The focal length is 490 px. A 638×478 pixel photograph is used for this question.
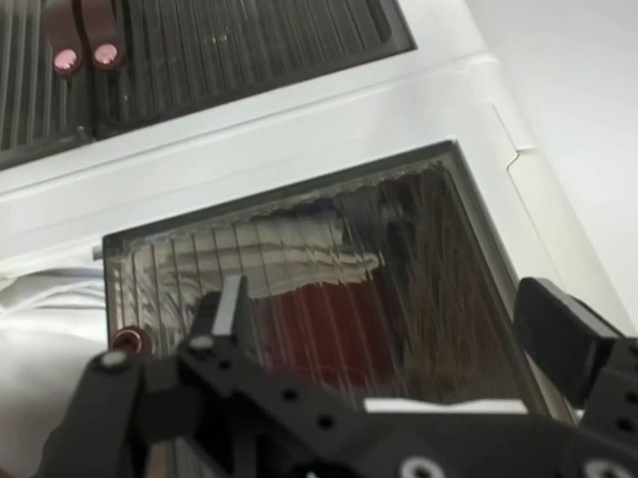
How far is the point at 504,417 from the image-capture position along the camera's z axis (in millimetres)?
98

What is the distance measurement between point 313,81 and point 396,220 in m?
0.089

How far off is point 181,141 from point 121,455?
0.213 m

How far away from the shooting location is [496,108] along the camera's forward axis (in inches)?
10.30

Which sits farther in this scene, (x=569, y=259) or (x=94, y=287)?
(x=94, y=287)

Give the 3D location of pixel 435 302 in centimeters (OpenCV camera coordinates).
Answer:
(6.0, 3.3, 25.6)

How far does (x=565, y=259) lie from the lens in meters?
0.237

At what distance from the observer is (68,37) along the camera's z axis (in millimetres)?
310

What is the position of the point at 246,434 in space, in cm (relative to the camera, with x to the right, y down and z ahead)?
(-1.4, 3.8, 9.5)

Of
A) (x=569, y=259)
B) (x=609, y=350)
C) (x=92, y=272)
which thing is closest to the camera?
(x=609, y=350)

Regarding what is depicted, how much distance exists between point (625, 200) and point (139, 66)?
20.52 inches

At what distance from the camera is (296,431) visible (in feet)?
0.270

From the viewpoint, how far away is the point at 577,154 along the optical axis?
0.592 m

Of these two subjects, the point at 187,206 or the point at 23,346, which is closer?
the point at 187,206

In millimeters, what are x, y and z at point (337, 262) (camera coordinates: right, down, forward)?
(10, 13, 273)

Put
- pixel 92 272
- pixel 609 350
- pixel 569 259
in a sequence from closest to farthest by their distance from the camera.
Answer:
pixel 609 350 → pixel 569 259 → pixel 92 272

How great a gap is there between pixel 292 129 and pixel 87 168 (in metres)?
0.121

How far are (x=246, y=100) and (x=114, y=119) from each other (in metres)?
0.086

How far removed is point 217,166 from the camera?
0.260 meters

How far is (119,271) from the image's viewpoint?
25.9 centimetres

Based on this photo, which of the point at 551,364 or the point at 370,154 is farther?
the point at 370,154

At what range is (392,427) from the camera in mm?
83

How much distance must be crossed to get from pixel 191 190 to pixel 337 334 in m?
0.112
